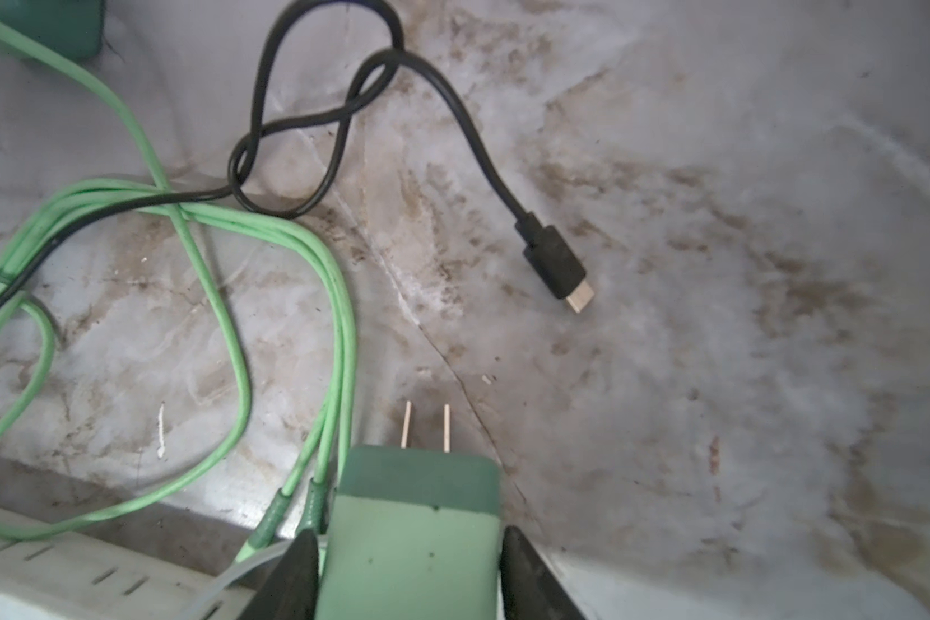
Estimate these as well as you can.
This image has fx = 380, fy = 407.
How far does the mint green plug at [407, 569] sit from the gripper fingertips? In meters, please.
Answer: Roughly 0.012 meters.
